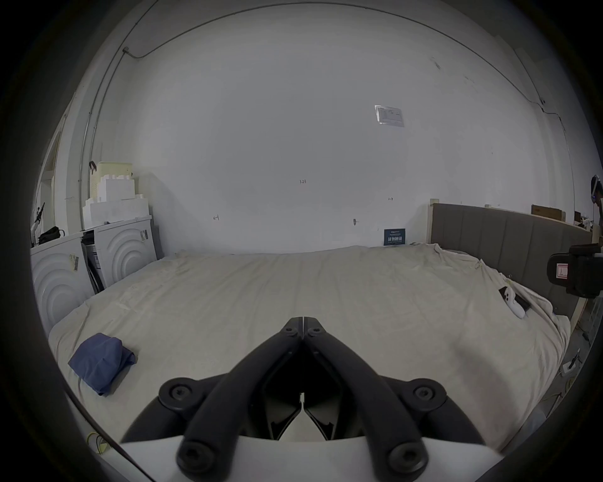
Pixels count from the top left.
> Looking at this photo, what's the depth of pixel [267, 152] (cm)? No need to be exact. Reply in plain English.
I'd say 108 centimetres.
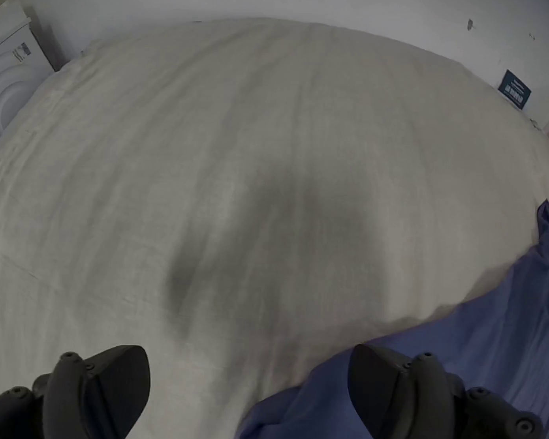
> Looking at this photo, what's the depth of pixel [158, 119] (cm)? No need to be exact. Reply in plain English.
I'd say 21 centimetres.
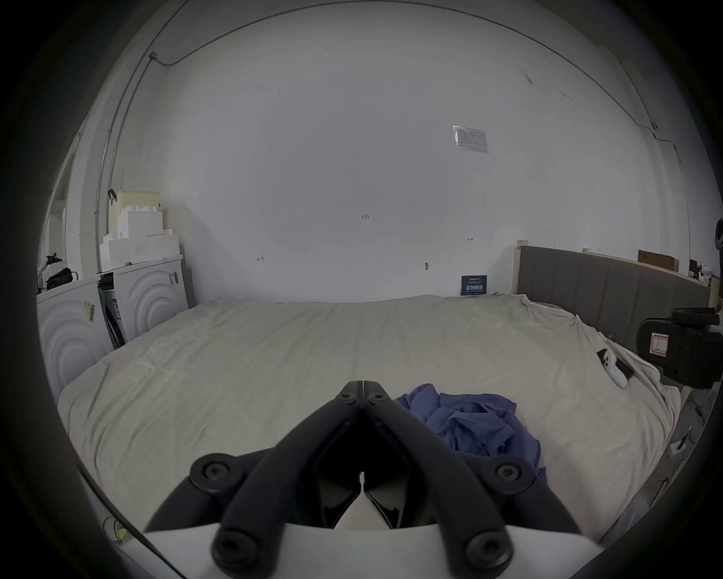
> Looking at this photo, what's the depth of pixel [355, 180] (cm)? No need to be exact. Reply in plain English.
I'd say 107 centimetres.
